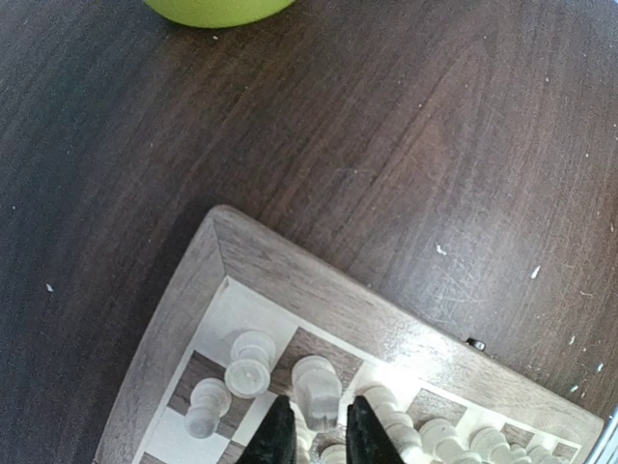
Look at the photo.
I need the distance from the fingertips to the green bowl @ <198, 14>. In m, please. Round it. 0.16
How much approach distance remains between the fingertips and the white pawn @ <210, 398>? In m, please. Round it. 0.01
In the wrist camera image, does the gripper need to move up or down to point straight at the board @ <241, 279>? up
Before grasping the board, should you move the gripper right? Write 1 for yes and 0 for no. 0
fingertips to the board, forward component along the gripper's axis only? In m, please. Round it. 0.04
am i left of the white pawn @ <210, 398>
Write 1 for yes and 0 for no. 0
